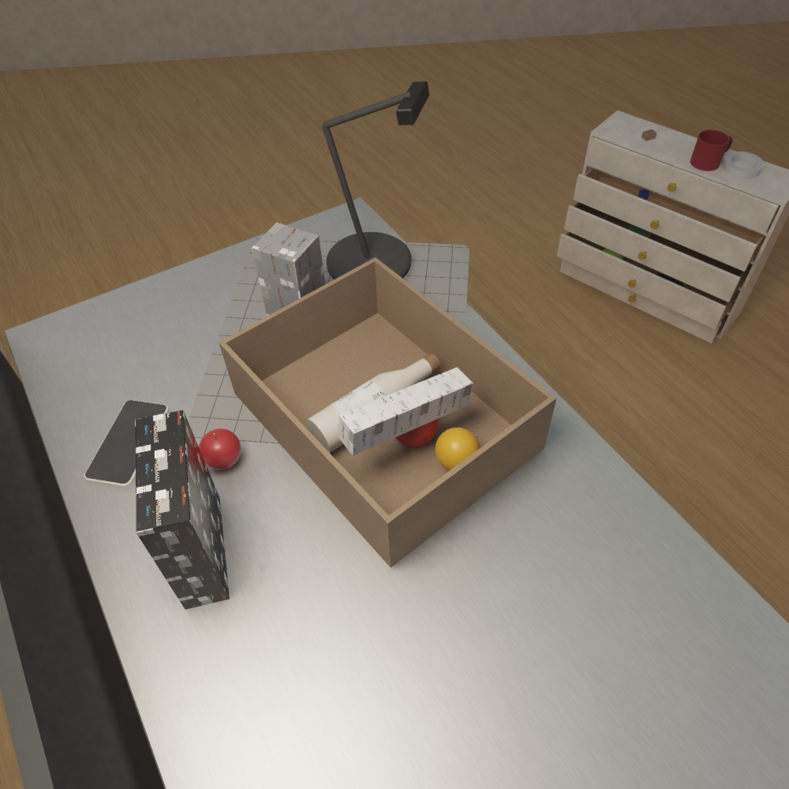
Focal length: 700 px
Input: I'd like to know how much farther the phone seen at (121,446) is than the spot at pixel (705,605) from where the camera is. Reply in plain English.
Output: 0.174 m.
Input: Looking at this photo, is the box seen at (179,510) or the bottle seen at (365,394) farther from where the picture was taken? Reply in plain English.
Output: Looks like the bottle.
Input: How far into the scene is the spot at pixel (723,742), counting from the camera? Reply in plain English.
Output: I'd say 0.791 m.
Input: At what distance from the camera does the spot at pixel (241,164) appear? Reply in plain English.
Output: I'd estimate 3.230 m.
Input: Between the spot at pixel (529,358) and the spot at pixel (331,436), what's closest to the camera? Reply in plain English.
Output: The spot at pixel (331,436) is closer.
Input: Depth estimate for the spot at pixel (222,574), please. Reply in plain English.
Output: Roughly 0.899 m from the viewpoint.
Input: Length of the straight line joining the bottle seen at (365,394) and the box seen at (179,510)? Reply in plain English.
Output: Just about 0.364 m.
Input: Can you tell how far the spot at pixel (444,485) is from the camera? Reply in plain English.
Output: Somewhere near 0.887 m.
